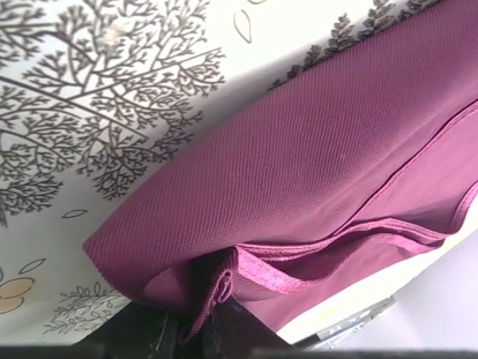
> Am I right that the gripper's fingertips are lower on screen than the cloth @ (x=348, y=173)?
yes
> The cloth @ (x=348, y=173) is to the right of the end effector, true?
yes
